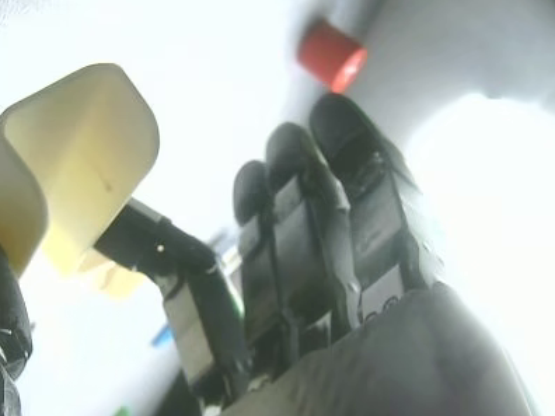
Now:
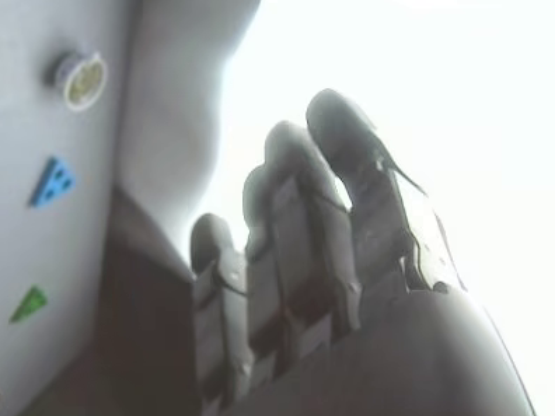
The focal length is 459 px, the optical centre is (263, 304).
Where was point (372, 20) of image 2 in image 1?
[485, 246]
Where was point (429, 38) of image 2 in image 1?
[534, 268]
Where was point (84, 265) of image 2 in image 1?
[163, 383]
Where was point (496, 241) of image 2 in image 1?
out of view
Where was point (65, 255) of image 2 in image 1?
[154, 378]
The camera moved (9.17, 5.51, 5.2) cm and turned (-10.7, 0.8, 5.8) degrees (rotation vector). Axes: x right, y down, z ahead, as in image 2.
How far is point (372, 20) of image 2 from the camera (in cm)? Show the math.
Same point in image 1: (485, 246)
Lens distortion: small
With the camera's turn undone = (485, 246) rotated by (10.7, -0.8, -5.8) degrees = (476, 133)
Shift in y = 133 − 20 = 113 px
Pixels from centre = 133 − 304 = -171 px
Depth = (focal length × move down − pixels from centre × move ahead) ÷ shift = (459 × 5.51 − (-171) × 5.2) ÷ 113 = (2529.09 − (-889.2)) ÷ 113 = 3418.29 ÷ 113 = 30.3 cm
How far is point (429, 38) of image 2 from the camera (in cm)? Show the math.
Same point in image 1: (534, 268)
Lens distortion: small
With the camera's turn undone = (534, 268) rotated by (10.7, -0.8, -5.8) degrees = (526, 152)
Shift in y = 152 − 38 = 114 px
Pixels from centre = 152 − 304 = -152 px
Depth = (focal length × move down − pixels from centre × move ahead) ÷ shift = (459 × 5.51 − (-152) × 5.2) ÷ 114 = (2529.09 − (-790.4)) ÷ 114 = 3319.49 ÷ 114 = 29.1 cm
